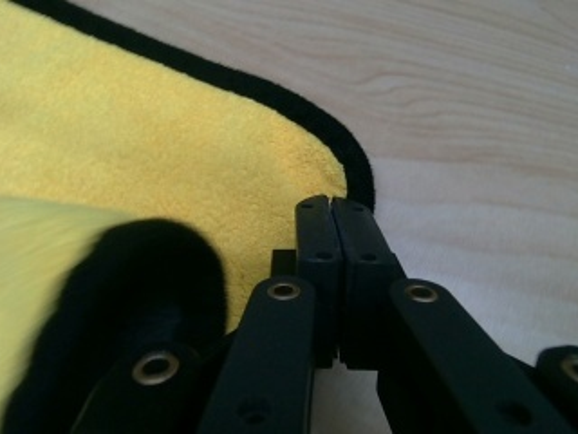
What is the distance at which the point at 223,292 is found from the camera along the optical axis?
0.09m

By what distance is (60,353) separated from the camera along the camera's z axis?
0.291ft

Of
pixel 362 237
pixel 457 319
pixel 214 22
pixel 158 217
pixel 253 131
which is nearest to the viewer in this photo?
pixel 457 319

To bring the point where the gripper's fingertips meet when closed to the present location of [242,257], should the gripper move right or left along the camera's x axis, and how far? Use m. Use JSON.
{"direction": "left", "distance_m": 0.022}

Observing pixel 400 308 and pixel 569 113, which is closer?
pixel 400 308

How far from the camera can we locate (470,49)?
15.7 centimetres

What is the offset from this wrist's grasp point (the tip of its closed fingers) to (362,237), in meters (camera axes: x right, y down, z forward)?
(0.005, -0.004, -0.027)

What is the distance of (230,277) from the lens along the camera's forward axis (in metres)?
0.10

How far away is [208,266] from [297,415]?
5.4 cm

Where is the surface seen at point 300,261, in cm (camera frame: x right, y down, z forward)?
(0.2, 0.9, 7.8)

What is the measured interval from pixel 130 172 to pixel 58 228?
3.0cm

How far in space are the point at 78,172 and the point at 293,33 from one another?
0.10 m

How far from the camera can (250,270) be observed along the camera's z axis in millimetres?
96

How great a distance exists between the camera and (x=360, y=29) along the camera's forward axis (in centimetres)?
15.8

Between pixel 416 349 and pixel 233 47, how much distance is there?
0.13 metres

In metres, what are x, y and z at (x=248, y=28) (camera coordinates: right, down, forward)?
(-0.016, -0.074, 0.154)

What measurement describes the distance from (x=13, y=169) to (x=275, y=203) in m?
0.08

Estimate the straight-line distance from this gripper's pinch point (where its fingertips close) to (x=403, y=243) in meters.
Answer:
0.03

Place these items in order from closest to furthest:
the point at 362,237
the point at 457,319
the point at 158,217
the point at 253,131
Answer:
1. the point at 457,319
2. the point at 362,237
3. the point at 158,217
4. the point at 253,131

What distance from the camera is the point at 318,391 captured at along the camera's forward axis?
9.3 centimetres

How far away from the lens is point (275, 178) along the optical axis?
0.12 m

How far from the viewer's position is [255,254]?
0.335ft

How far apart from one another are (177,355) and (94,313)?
0.04 m

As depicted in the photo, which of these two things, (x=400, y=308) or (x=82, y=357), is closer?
(x=400, y=308)

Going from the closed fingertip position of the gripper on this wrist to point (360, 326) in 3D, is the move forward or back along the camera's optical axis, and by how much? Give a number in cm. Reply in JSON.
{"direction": "back", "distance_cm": 3.2}

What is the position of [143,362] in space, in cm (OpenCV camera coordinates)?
(-2.2, 2.2, 5.9)

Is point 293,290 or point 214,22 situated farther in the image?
point 214,22
